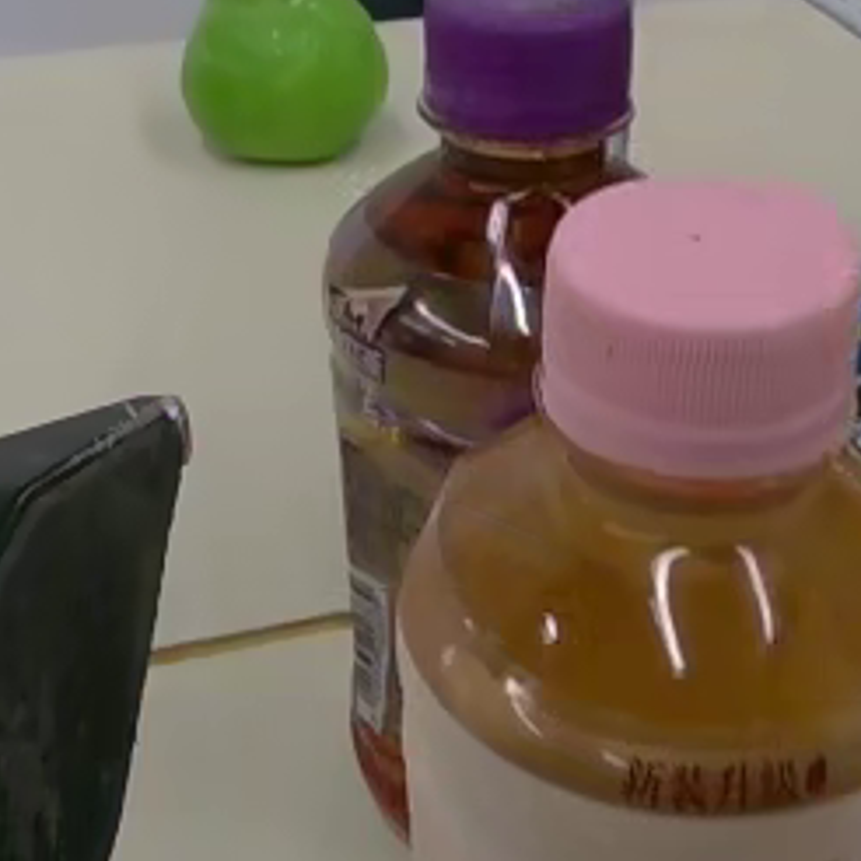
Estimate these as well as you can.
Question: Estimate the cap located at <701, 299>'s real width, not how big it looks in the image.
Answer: 2.8cm.

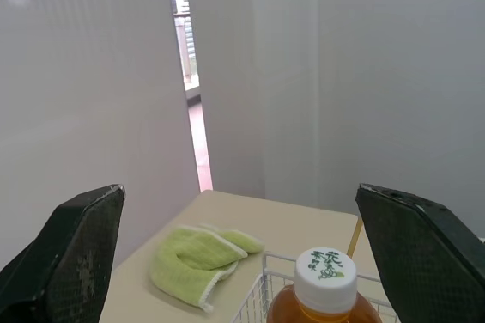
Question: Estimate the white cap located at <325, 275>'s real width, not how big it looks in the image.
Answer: 2.8cm.

